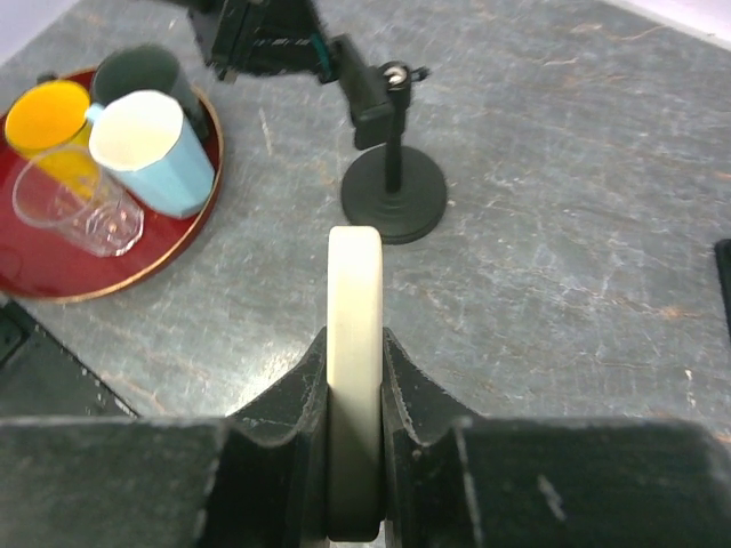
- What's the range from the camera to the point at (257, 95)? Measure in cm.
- ~53.8 cm
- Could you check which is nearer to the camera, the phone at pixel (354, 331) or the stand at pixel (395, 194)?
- the phone
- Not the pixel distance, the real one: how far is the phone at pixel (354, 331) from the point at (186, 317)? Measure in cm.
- ~38.9 cm
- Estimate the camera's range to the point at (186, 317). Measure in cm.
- ~44.4 cm
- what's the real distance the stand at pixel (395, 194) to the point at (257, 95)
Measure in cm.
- ~22.6 cm
